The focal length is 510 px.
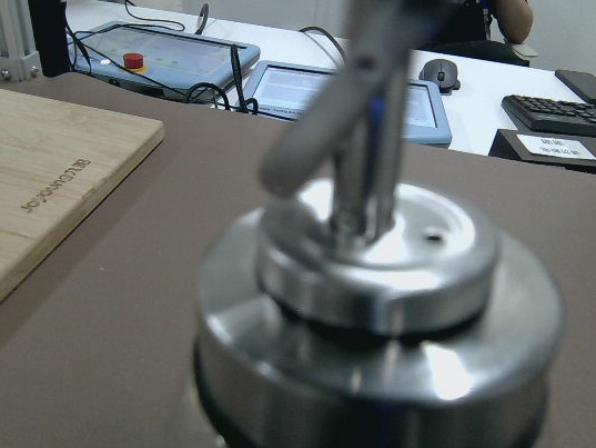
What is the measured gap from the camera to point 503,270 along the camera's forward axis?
0.159 meters

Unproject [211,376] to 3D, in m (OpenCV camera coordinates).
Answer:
(-0.024, 0.043, 0.144)

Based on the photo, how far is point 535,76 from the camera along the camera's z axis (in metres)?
1.041

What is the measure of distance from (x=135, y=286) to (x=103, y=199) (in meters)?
0.091

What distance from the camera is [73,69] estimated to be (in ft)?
2.420

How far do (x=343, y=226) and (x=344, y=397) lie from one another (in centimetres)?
4.3

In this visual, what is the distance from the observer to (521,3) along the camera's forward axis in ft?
5.292

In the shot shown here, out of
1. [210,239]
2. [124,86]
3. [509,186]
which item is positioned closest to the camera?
[210,239]

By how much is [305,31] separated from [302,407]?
1.100 m

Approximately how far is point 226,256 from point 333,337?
49 mm

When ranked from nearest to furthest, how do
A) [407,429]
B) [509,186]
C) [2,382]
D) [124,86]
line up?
[407,429] < [2,382] < [509,186] < [124,86]

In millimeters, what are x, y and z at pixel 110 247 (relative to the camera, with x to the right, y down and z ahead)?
(-118, 15, 319)

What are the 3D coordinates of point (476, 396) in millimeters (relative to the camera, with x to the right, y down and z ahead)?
(44, 42, 126)

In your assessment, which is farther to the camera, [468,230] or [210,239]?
[210,239]

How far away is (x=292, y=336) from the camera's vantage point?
0.134 m

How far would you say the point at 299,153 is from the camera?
0.385 feet

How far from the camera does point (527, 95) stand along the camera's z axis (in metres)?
0.943

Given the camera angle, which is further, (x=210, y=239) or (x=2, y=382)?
(x=210, y=239)

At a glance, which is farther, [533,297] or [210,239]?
[210,239]

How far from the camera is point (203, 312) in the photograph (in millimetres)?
145

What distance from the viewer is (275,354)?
5.16 inches

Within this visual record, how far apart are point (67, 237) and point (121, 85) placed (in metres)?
0.482

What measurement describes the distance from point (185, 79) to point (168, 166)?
378mm
